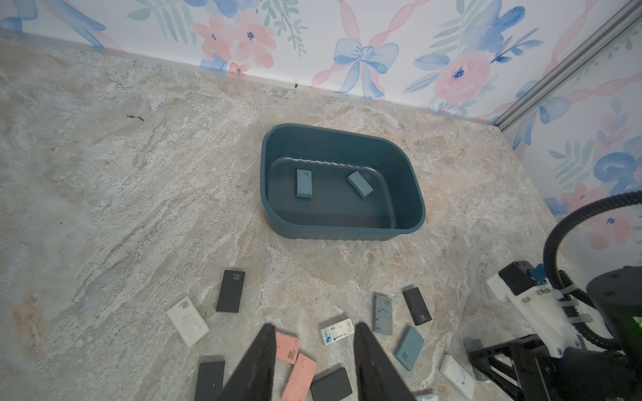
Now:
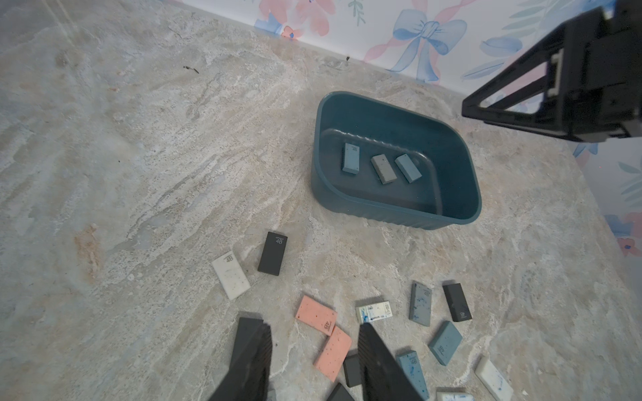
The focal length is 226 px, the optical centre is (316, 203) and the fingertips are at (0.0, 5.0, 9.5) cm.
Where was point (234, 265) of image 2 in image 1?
[190, 310]
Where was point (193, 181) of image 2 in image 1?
[143, 231]
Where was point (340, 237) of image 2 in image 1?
[299, 262]
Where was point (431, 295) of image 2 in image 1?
[391, 304]
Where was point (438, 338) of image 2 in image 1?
[401, 345]
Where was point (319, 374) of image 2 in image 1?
out of view
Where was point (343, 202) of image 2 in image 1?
[294, 231]
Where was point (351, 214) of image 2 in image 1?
[308, 238]
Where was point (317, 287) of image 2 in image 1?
[279, 317]
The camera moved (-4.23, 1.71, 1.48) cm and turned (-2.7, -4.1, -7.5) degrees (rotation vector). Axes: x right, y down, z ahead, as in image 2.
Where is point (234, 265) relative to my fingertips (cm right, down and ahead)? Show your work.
Same point in image 1: (190, 310)
Lens distortion: small
With the camera's turn undone = (190, 310) rotated by (2.7, 4.1, 7.5) degrees = (201, 278)
Parallax in x = 201 - 234 = -33 px
Pixels from centre = 201 - 316 = -115 px
Depth = (focal length · move right - pixels from centre · move ahead) / parallax = (226 · (-4.23) - (-115) · 1.48) / (-33) = (-955.98 - (-170.2)) / (-33) = -785.78 / (-33) = 23.8 cm
Right of the camera ≈ -8.7 cm
Down from the camera ≈ 6.1 cm
From the fingertips = (right, down, depth) - fingertips = (-8.7, 6.1, 23.8) - (0.0, 5.0, 9.5) = (-8.7, 1.1, 14.3) cm
Would closing now pinch that exact spot? no
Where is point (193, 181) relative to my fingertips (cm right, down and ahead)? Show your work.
Same point in image 1: (143, 231)
Lens distortion: small
With the camera's turn undone = (143, 231) rotated by (2.7, 4.1, 7.5) degrees = (166, 199)
Parallax in x = 166 - 193 = -27 px
Pixels from centre = 166 - 316 = -150 px
Depth = (focal length · move right - pixels from centre · move ahead) / parallax = (226 · (-4.23) - (-150) · 1.48) / (-27) = (-955.98 - (-222)) / (-27) = -733.98 / (-27) = 27.2 cm
Right of the camera ≈ -14.9 cm
Down from the camera ≈ -2.5 cm
From the fingertips = (right, down, depth) - fingertips = (-14.9, -2.5, 27.2) - (0.0, 5.0, 9.5) = (-14.9, -7.5, 17.7) cm
Would closing now pinch that exact spot? no
